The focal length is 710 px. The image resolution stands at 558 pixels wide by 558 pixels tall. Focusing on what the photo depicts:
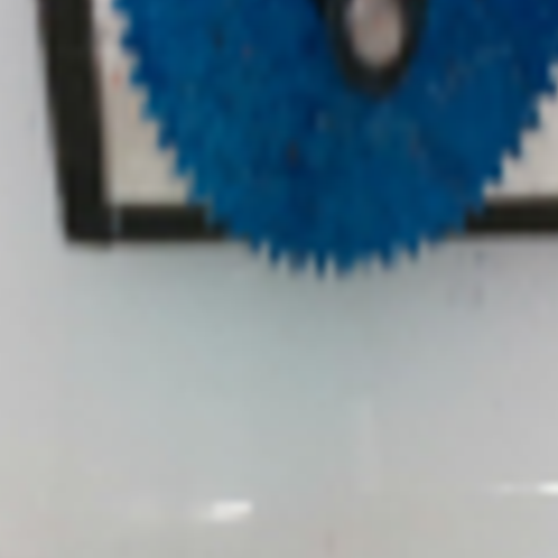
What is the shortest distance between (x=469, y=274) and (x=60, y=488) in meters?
0.223

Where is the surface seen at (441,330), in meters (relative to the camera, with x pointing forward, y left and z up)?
(0.315, -0.074, -0.023)

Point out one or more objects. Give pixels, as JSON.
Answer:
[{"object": "plate", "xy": [69, 116]}, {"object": "blue gear", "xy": [320, 88]}]

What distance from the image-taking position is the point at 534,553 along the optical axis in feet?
1.111

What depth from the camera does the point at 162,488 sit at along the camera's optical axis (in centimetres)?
33.0

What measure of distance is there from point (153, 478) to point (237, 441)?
0.045 meters

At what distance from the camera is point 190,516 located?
334 millimetres

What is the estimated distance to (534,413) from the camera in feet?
1.073

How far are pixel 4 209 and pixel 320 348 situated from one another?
16.0cm

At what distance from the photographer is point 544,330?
0.318 metres

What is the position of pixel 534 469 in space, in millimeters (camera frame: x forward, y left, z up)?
(336, -129, -95)

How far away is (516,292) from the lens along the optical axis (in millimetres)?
316

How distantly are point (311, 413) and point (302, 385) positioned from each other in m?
0.015

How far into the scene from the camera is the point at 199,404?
0.320 m

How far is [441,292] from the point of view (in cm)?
31.6
